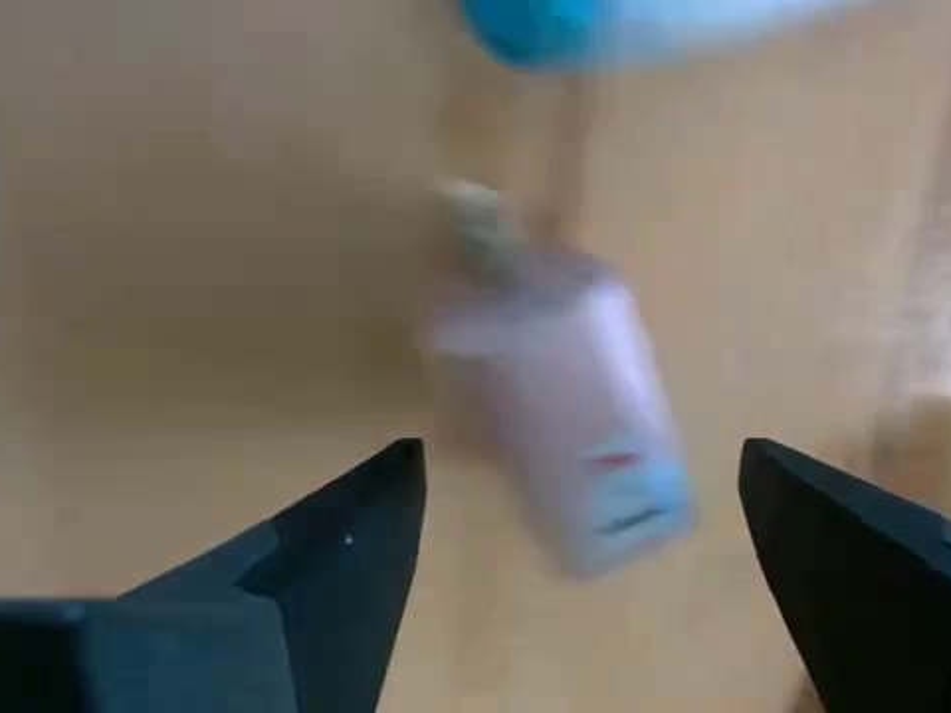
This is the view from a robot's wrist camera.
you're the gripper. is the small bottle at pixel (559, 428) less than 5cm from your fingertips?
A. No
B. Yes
B. Yes
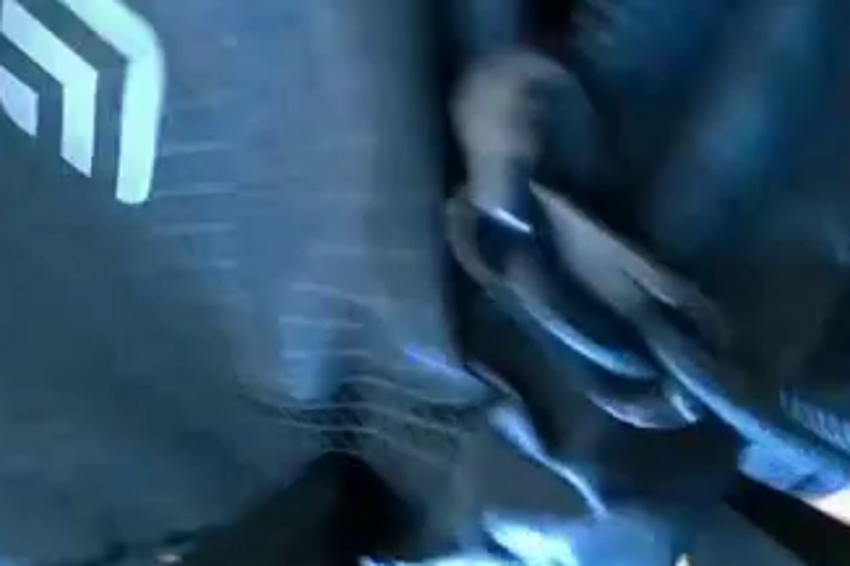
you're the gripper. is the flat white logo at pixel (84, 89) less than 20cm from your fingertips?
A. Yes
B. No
A. Yes
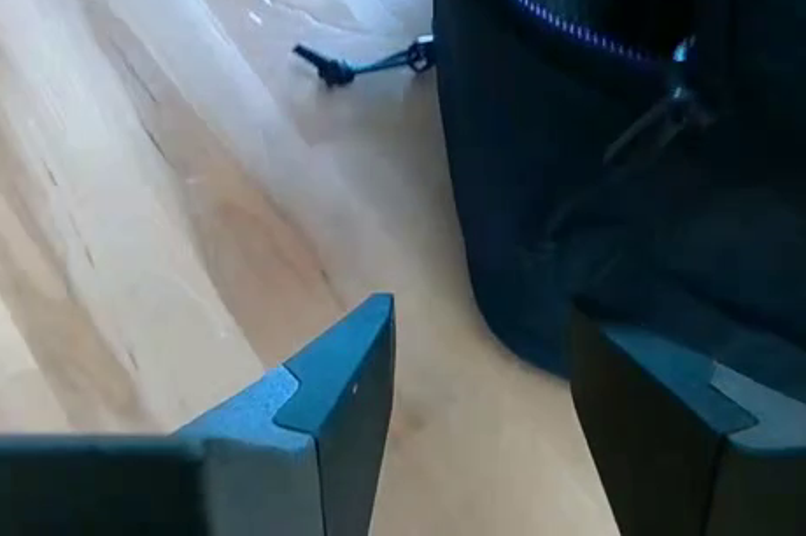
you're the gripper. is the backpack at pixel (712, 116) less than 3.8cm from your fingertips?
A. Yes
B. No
B. No
